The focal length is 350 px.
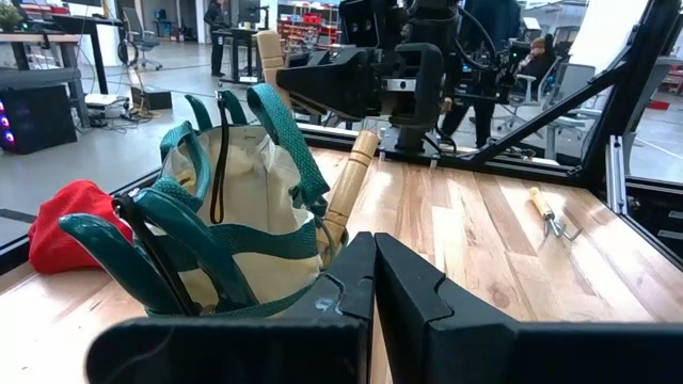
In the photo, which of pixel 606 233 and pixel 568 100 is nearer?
pixel 606 233

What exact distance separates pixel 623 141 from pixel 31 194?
10.150 ft

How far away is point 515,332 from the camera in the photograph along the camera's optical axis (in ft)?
0.11

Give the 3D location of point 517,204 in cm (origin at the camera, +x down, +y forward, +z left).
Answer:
(1.7, 61.6, -31.1)

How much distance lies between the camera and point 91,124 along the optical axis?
11.703ft

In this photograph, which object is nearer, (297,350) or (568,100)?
(297,350)

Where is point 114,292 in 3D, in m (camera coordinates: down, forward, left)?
(0.092, 0.321, 0.215)

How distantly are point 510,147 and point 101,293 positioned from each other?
2.454ft

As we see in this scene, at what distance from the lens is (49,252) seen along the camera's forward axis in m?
0.33

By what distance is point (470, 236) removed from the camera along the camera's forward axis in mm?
496

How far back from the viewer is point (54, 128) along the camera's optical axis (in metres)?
3.06

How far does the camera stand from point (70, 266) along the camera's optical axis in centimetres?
33.8

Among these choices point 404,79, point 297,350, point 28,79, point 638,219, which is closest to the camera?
point 297,350

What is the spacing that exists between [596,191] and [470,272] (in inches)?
18.99

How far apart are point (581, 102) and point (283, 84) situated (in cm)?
65.9

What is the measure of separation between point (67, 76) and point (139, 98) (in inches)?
29.52

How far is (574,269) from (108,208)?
1.818 ft

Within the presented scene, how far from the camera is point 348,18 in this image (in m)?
0.34

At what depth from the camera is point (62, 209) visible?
34.7 cm

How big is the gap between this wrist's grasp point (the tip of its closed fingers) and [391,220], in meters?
0.41

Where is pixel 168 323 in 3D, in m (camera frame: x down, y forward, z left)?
(0.013, 0.035, 0.018)

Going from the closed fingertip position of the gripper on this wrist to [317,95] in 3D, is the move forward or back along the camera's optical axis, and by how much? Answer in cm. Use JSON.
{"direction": "forward", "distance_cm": 18.0}

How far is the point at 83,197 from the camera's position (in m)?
0.35

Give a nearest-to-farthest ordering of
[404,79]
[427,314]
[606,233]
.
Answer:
1. [427,314]
2. [404,79]
3. [606,233]

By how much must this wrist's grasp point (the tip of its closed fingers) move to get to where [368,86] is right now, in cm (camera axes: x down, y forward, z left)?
(-11.4, 19.4, -1.2)

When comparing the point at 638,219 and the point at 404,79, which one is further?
the point at 638,219

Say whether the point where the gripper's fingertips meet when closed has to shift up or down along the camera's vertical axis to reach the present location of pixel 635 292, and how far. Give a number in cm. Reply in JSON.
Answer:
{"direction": "down", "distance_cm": 9.8}
